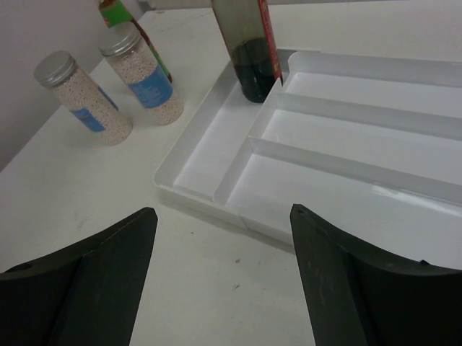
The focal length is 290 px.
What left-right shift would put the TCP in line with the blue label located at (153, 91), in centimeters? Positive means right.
-11.0
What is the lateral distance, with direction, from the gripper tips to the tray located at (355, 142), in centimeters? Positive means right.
15.7
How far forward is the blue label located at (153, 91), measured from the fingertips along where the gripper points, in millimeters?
285
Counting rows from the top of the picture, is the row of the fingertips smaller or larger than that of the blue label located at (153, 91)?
larger
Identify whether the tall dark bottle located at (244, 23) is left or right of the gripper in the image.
right
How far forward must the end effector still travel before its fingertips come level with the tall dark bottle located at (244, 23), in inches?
10.5
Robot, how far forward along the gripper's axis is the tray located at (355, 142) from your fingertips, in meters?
0.172
